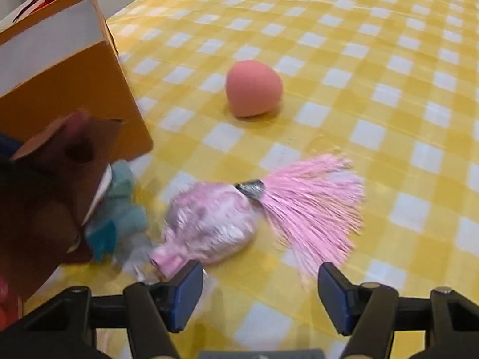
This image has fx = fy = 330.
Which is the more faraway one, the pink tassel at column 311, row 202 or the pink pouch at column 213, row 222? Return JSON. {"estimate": "pink tassel"}
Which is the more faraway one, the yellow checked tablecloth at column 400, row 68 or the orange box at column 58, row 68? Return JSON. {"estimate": "yellow checked tablecloth"}
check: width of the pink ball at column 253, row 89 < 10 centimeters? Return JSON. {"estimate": true}
